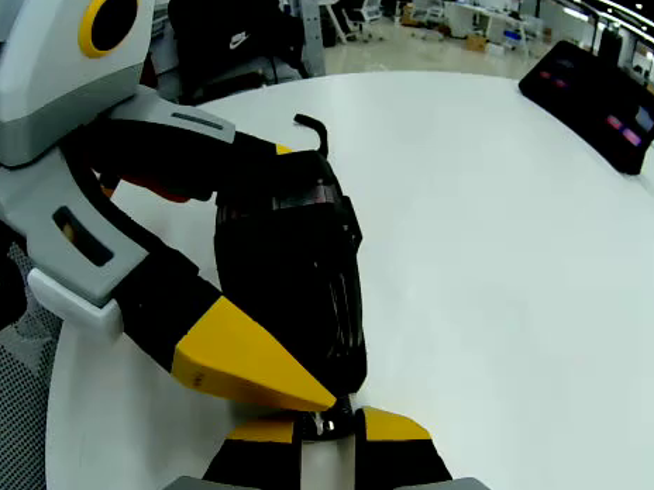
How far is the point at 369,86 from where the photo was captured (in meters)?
0.374

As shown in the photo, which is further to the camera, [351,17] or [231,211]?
[351,17]

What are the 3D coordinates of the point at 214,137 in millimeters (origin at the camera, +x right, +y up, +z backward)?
(-57, 56, -139)

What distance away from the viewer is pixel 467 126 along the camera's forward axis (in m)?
0.283

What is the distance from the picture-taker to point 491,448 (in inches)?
4.02

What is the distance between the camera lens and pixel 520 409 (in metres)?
0.111

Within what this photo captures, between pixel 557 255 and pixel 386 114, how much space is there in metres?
0.230

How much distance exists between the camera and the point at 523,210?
0.195 meters

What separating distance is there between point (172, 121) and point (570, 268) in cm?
26.0

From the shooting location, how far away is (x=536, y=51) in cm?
277.6

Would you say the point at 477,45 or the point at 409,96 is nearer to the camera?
the point at 409,96

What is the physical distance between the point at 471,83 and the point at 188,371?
1.620ft

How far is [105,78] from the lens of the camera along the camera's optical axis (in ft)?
0.287

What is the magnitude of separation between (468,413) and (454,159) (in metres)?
0.206

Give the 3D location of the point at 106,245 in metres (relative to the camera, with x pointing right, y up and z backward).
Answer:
(-0.069, 0.001, -0.075)

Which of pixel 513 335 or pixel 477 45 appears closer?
pixel 513 335

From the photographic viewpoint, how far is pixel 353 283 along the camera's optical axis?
0.328ft
